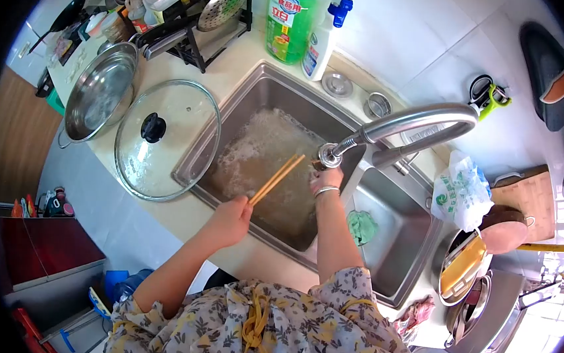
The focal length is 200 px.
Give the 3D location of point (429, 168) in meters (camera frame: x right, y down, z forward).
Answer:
(0.451, -0.028, 0.502)

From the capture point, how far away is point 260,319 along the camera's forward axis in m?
0.20

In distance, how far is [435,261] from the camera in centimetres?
43.9

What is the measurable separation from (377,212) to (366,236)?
102mm

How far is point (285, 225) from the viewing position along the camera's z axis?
1.910 feet

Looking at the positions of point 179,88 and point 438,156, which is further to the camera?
point 438,156

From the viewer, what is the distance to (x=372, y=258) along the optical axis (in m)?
0.64

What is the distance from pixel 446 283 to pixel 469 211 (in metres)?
0.20

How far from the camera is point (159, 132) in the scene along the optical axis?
38.4 cm

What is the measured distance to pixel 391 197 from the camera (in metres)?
0.66

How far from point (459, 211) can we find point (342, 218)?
35.6 cm

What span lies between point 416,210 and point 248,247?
619mm

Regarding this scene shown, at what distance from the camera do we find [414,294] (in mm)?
444

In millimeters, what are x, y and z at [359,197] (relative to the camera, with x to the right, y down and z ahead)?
(270, 74, 666)

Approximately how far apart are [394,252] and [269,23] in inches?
31.78

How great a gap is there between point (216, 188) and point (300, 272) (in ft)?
1.15

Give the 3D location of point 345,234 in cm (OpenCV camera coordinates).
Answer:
(12.6, 11.4, 37.5)

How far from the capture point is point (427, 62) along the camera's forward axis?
303 mm

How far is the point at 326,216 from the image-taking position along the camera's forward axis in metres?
0.41
